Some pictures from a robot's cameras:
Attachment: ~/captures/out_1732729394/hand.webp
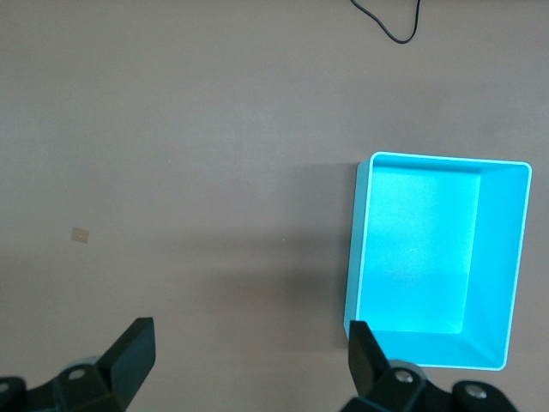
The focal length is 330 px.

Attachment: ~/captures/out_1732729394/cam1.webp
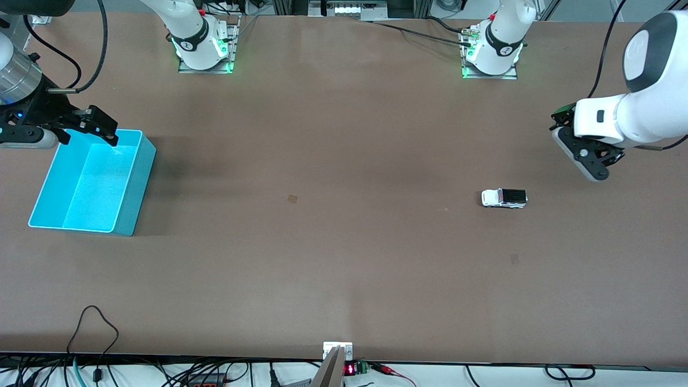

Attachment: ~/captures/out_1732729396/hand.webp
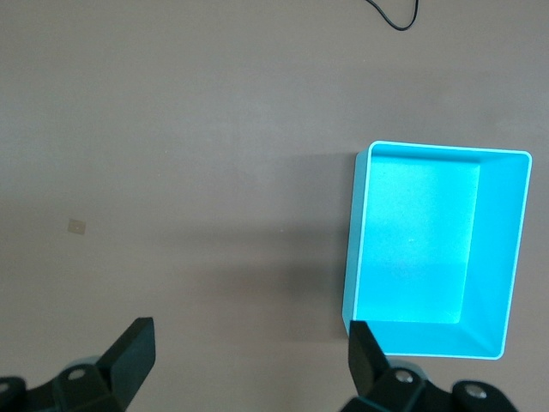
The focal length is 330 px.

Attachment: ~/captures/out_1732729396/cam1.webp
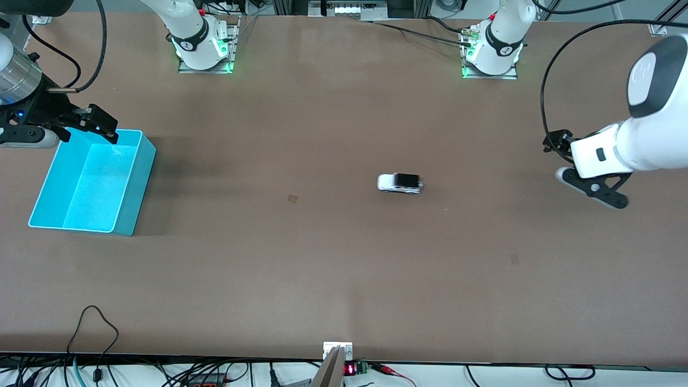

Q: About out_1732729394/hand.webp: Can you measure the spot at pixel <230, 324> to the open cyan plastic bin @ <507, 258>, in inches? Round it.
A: about 18in
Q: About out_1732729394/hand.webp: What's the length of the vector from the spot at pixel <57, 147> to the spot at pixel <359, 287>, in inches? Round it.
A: about 22in
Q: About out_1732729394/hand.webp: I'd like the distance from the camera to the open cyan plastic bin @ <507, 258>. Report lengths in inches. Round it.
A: about 20in
